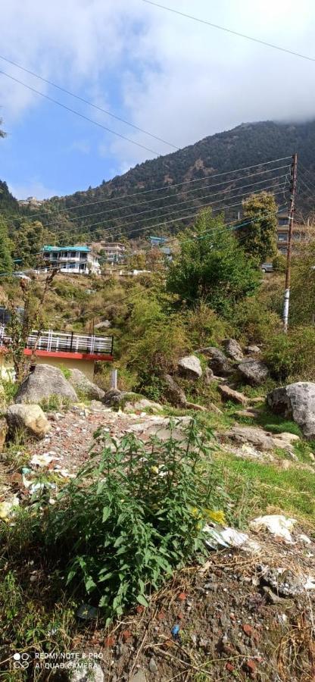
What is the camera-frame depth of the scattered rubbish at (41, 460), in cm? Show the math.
Edges: (32, 457), (52, 462)
True span parallel to the image plane ≈ 21.7 cm
Apparent span = √((52 − 32)² + (462 − 457)²) = 21 px
Focal length ≈ 430 px
Distance from the camera = focal length × true span / apparent span = 430 × 21.7 / 21 = 444.3 cm
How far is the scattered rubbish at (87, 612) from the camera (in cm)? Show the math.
Edges: (77, 613), (97, 613)
True span parallel to the image plane ≈ 12.1 cm
Apparent span = 97 − 77 = 20 px
Distance from the camera = focal length × true span / apparent span = 430 × 12.1 / 20 = 260.1 cm
